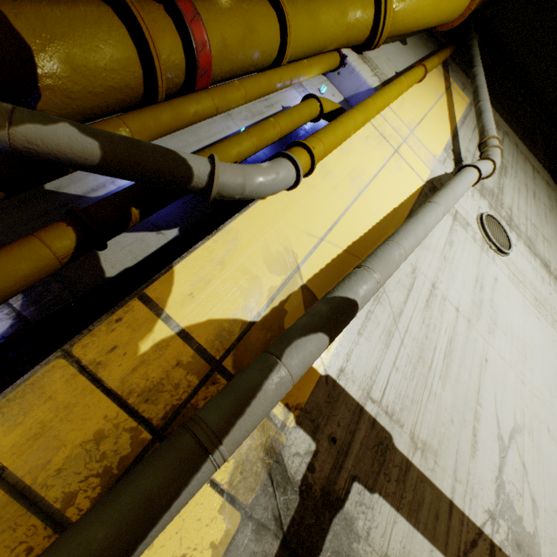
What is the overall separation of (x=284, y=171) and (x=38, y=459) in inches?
86.0

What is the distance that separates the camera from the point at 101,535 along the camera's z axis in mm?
935

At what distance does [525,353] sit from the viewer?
3.71 meters

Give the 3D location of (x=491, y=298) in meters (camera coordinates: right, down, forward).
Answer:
(2.94, 0.27, 3.84)

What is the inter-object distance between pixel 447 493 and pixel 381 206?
2.86 metres

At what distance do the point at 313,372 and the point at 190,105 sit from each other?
2586 millimetres

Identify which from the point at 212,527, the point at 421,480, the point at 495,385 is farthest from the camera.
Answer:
the point at 495,385

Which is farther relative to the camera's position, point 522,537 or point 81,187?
point 522,537

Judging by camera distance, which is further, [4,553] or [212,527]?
[212,527]

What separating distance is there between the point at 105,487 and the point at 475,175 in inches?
188

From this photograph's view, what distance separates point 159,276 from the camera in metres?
1.81

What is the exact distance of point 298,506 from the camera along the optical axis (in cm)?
168

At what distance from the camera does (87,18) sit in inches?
78.6

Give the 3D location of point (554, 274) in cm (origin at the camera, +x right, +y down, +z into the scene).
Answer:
(540, -8, 544)

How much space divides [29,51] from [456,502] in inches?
175

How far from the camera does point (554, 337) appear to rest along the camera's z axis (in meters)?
4.35

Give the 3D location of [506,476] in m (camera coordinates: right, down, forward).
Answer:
(2.16, 1.88, 2.65)

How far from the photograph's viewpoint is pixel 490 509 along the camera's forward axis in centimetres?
240

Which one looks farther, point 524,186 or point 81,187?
point 524,186

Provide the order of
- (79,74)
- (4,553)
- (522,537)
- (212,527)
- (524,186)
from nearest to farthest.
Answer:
1. (4,553)
2. (212,527)
3. (79,74)
4. (522,537)
5. (524,186)

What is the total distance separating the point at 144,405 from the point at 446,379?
273 cm

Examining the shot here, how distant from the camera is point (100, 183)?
232 cm

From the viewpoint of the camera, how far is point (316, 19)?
3.93 metres
